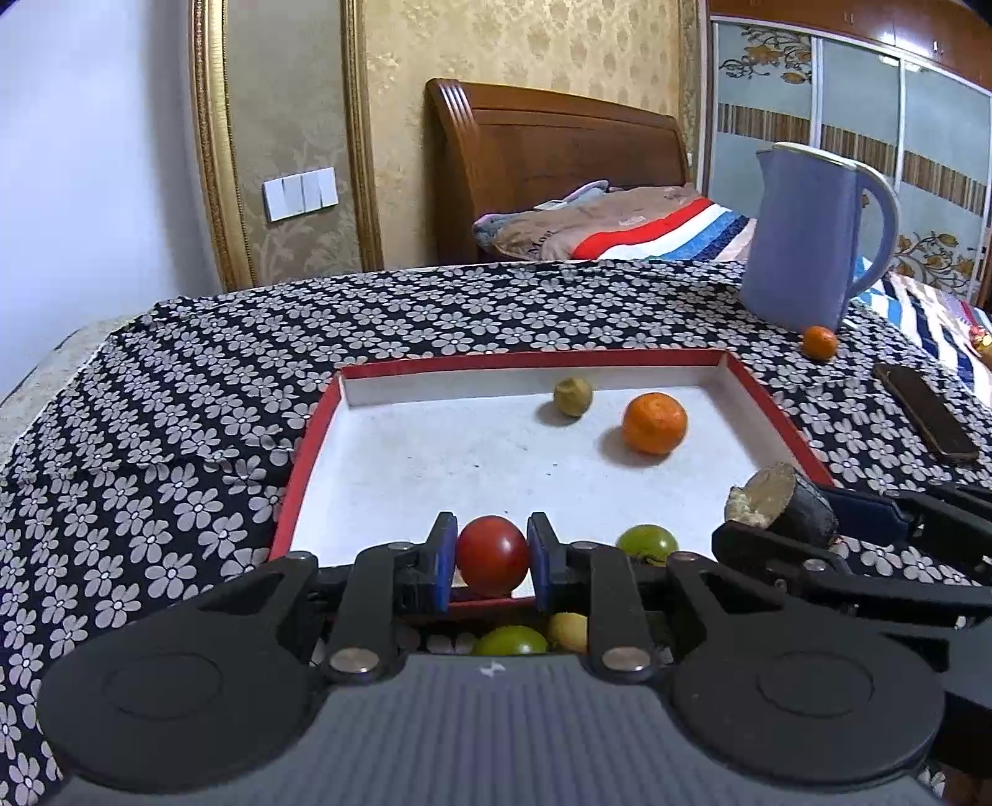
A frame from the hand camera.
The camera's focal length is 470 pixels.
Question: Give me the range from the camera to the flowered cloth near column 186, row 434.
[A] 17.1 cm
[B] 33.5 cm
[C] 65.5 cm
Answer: B

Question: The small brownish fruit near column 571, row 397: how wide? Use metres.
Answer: 0.029 m

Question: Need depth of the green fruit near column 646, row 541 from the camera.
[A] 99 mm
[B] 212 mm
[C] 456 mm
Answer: B

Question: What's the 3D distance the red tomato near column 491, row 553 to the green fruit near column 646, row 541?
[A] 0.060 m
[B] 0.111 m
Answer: B

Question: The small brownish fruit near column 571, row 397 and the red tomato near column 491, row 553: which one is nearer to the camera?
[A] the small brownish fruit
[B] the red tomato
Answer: B

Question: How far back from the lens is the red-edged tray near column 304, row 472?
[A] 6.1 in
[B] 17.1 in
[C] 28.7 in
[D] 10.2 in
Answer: D

